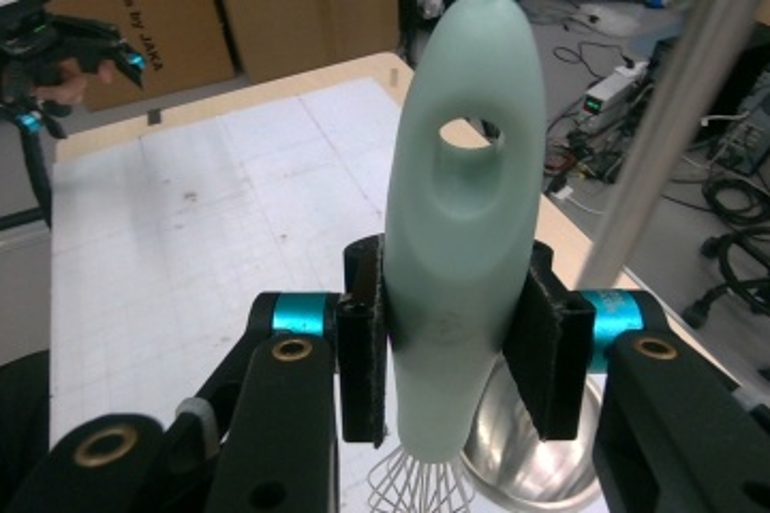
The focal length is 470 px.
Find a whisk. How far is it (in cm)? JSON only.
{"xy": [463, 191], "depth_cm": 7.5}
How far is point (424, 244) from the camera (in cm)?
7.6
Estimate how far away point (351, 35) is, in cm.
210.2
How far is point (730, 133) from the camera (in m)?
1.507
